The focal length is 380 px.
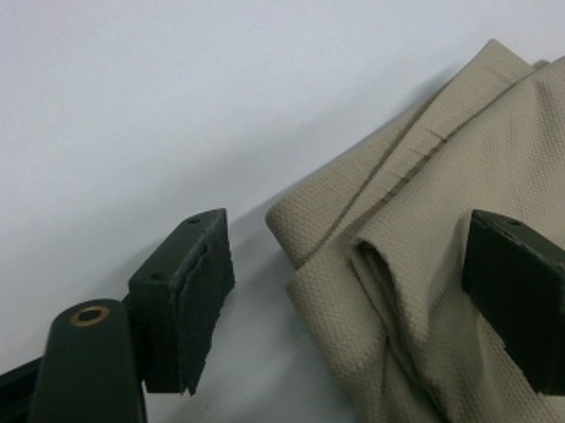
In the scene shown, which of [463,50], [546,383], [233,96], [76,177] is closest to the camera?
[546,383]

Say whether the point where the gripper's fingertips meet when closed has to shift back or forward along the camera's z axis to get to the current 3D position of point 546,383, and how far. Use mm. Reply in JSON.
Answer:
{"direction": "back", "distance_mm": 49}

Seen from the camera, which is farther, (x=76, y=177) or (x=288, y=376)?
(x=76, y=177)

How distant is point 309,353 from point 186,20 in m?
0.142

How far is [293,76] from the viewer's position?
0.151 metres

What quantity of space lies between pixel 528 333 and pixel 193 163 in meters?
0.104

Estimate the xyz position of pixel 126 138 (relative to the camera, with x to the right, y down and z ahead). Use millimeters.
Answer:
(-52, -25, 132)

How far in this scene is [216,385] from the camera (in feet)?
0.324

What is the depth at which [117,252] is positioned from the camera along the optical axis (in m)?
0.112

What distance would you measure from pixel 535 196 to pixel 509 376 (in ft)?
0.162

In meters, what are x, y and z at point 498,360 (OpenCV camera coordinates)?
(0.048, 0.033, 0.081)

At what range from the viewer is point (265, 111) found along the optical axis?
0.463 feet

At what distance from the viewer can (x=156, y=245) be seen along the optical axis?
11.4cm

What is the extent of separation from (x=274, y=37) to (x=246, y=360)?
128 mm

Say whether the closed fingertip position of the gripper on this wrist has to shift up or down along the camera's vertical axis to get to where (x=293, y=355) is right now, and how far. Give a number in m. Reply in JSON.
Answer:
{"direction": "down", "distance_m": 0.033}

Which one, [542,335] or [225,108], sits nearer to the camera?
[542,335]

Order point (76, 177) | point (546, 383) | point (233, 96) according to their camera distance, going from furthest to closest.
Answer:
point (233, 96)
point (76, 177)
point (546, 383)

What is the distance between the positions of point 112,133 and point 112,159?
0.037ft

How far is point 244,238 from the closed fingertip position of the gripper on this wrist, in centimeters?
3.2

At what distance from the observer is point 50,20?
0.521 ft

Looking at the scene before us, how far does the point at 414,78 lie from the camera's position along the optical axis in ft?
0.506

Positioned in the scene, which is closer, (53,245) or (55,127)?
(53,245)

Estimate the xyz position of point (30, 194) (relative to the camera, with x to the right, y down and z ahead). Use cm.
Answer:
(-7.5, -0.5, 12.0)

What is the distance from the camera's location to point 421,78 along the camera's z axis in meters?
0.155

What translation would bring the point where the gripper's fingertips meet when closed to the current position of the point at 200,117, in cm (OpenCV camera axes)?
(-4.8, -4.0, 2.7)

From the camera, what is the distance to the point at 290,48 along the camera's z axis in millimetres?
159

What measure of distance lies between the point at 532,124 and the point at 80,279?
13.4 centimetres
